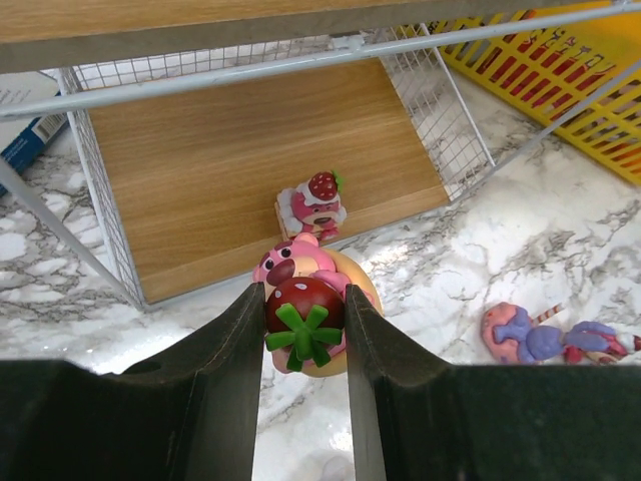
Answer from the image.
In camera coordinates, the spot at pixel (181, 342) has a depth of 3.6in.
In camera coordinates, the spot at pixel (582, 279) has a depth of 16.5in.
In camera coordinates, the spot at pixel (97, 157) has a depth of 12.4in.
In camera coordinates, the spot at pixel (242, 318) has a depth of 4.3in.
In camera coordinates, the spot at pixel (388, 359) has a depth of 3.1in.
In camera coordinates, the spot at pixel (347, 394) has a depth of 12.6in.
